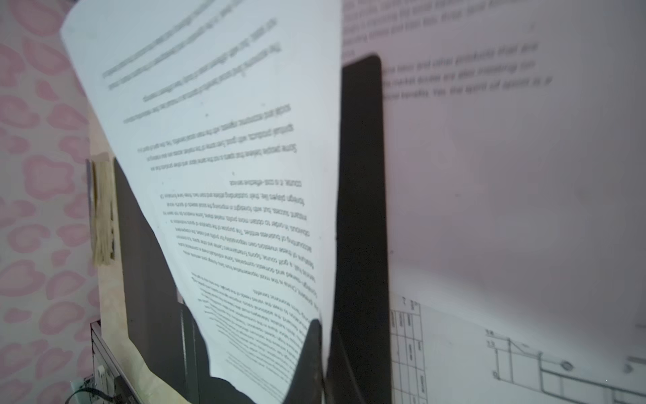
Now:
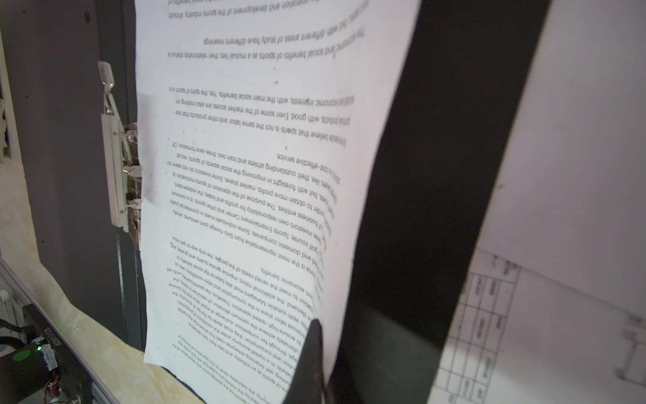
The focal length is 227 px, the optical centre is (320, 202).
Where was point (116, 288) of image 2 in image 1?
[180, 351]
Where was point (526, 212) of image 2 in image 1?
[411, 266]
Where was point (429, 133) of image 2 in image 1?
[348, 223]
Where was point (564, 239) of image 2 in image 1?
[435, 281]
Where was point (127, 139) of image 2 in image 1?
hidden
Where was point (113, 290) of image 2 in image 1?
[178, 353]
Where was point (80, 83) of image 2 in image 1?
hidden
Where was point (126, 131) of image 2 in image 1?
hidden
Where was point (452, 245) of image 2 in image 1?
[377, 293]
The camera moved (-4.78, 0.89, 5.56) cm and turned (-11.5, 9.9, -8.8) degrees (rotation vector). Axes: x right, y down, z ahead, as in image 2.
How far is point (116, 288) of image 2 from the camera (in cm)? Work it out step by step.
Match in image 1: (180, 351)
Lens distortion: small, but non-square pixels can throw off triangulation
Estimated depth ~ 21.4 cm
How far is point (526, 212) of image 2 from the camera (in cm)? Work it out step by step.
Match in image 1: (411, 266)
Lens distortion: small
With the camera's turn undone = (411, 266) rotated by (11.5, -9.9, 8.8) degrees = (359, 226)
Parallax in x = 359 - 526 = -167 px
Pixels from centre = 359 - 320 = 39 px
Depth = (focal length * move right - pixels from centre * move ahead) / parallax = (227 * (-4.78) - 39 * 5.56) / (-167) = (-1085.06 - 216.84) / (-167) = -1301.9 / (-167) = 7.8 cm
